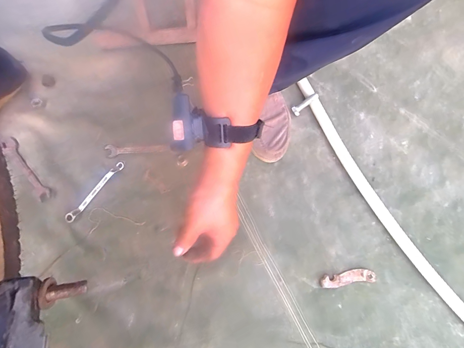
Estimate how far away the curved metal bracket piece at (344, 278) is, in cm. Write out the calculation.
Edges: (319, 282), (375, 273)
Real span parallel to the image plane ≈ 10.0 cm
Span in pixels = sqrt((375 - 319)^2 + (282 - 273)^2) = 57 px
Focal length ≈ 280 px
Distance = focal length * real span / span in pixels = 280 * 10.0 / 57 = 49.1 cm
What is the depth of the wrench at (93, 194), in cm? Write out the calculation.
Edges: (124, 162), (66, 221)
Real span parallel to the image plane ≈ 15.4 cm
Span in pixels = sqrt((124 - 66)^2 + (221 - 162)^2) = 83 px
Distance = focal length * real span / span in pixels = 280 * 15.4 / 83 = 52.0 cm
